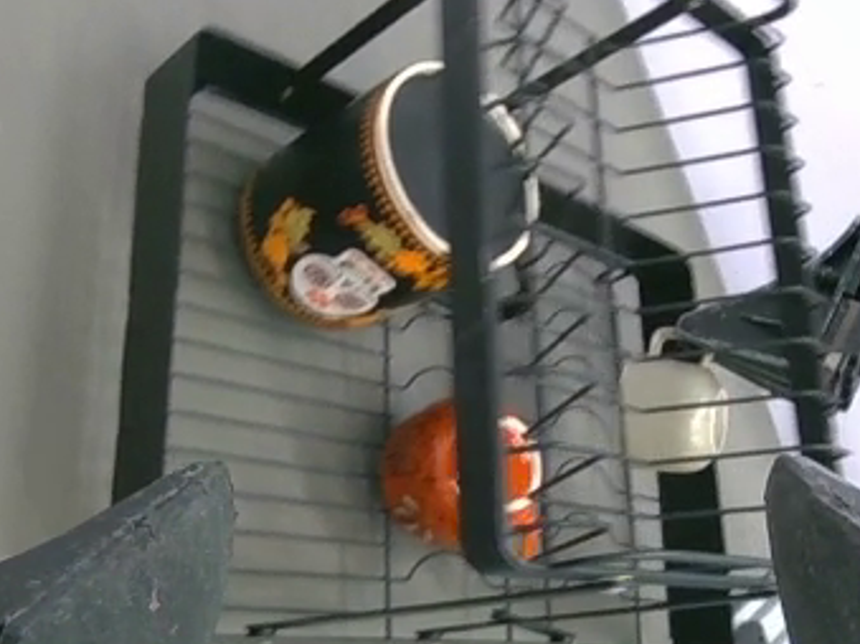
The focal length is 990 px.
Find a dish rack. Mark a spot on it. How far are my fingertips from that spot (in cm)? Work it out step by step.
Where the fingertips would meet: at (496, 481), depth ≈ 14.9 cm
Dish rack: at (315, 541), depth ≈ 49.8 cm
Ahead = object depth - fingertip depth = 49.8 - 14.9 = 34.9 cm
Right of the fingertips ≈ -8.8 cm
Down from the fingertips ≈ 7.5 cm
Total distance = √(ahead² + right² + down²) = √(34.9² + (-8.8)² + 7.5²) = 36.8 cm
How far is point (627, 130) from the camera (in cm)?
84.3
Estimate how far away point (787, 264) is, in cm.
44.7
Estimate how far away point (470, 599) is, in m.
0.556
